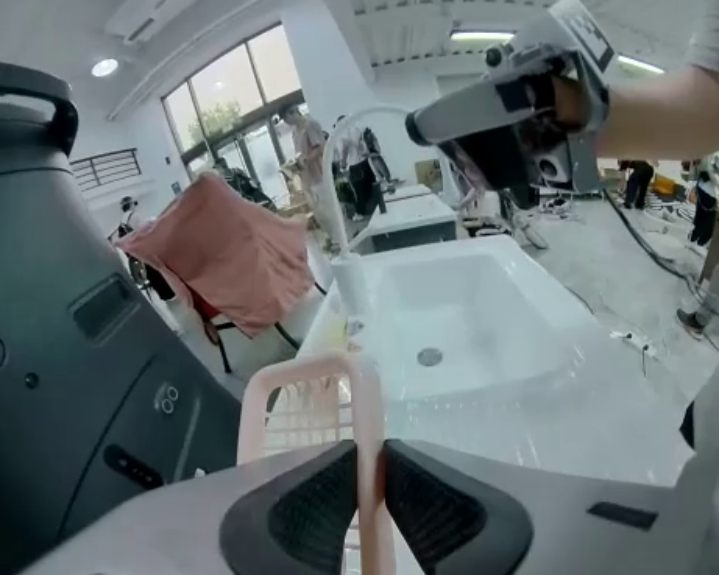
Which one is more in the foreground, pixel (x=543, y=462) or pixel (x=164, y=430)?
pixel (x=543, y=462)
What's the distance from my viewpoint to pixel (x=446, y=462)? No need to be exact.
approximately 7 cm
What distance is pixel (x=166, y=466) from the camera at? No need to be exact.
approximately 20 cm
